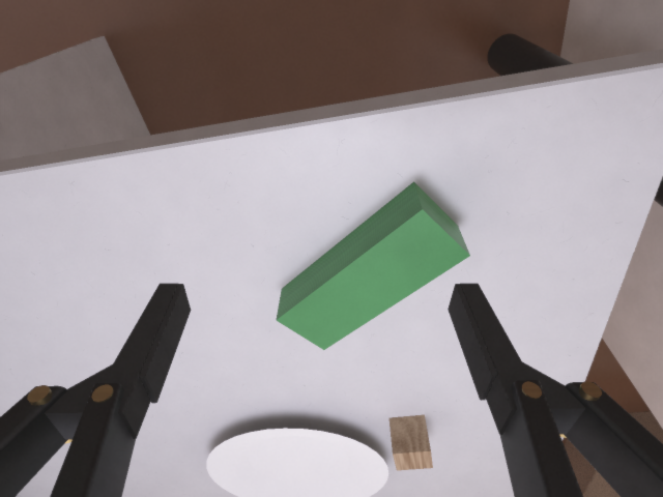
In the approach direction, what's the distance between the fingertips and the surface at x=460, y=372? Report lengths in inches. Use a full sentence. Measured along the approach axis, the fingertips are short of the surface at x=460, y=372 by 5.8 in.
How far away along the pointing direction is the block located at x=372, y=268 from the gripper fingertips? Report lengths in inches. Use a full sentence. Measured along the approach axis, the fingertips are short of the block located at x=372, y=268 by 4.4 in.
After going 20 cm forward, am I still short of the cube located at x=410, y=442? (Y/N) N
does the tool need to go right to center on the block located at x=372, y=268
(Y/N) Y
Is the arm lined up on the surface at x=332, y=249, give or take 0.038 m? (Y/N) N
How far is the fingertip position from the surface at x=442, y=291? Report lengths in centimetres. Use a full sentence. The distance separating the surface at x=442, y=291 from the fingertips is 22.7 cm.
